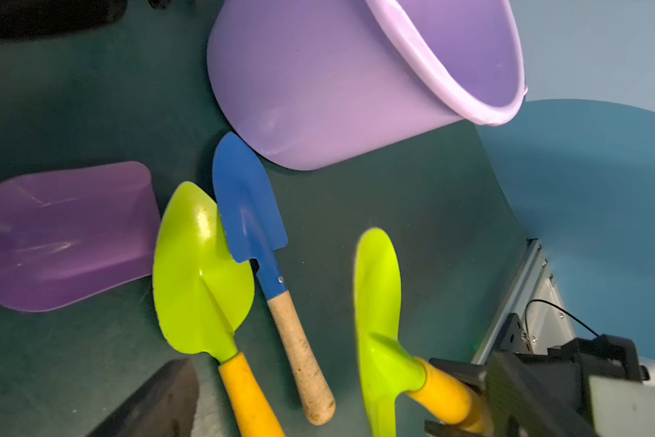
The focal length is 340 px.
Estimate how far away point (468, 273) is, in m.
0.46
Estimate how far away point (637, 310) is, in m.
0.61
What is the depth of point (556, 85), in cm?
58.1
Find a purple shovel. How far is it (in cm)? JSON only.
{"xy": [58, 237], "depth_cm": 18.1}
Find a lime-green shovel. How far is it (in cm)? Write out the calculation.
Location: (202, 285)
Opposite edges: (162, 329), (248, 311)
Size in pixels = √((248 - 162)² + (329 - 311)²) = 88 px
Real size ≈ 5.7 cm
Depth = focal length · real size / size in pixels = 340 · 5.7 / 88 = 22.0 cm
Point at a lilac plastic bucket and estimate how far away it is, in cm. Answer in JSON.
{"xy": [364, 46], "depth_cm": 15.9}
